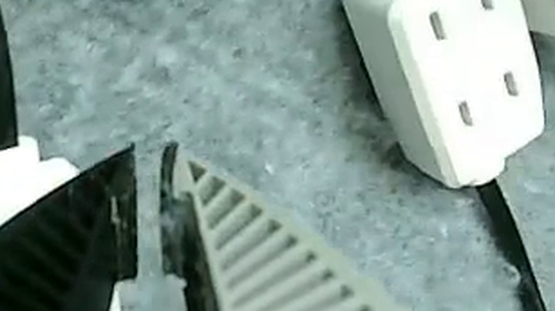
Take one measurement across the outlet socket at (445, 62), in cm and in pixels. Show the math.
True size ≈ 3.3 cm
Edges: (375, 89), (526, 33)
Apparent size = √((526 - 375)² + (89 - 33)²) = 161 px
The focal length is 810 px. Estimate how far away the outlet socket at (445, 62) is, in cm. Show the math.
Distance = focal length · true size / apparent size = 810 · 3.3 / 161 = 16.6 cm
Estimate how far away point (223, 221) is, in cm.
10.9
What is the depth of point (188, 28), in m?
0.169
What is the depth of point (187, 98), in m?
0.172
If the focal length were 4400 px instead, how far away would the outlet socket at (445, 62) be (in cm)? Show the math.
Distance = focal length · true size / apparent size = 4400 · 3.3 / 161 = 90.2 cm
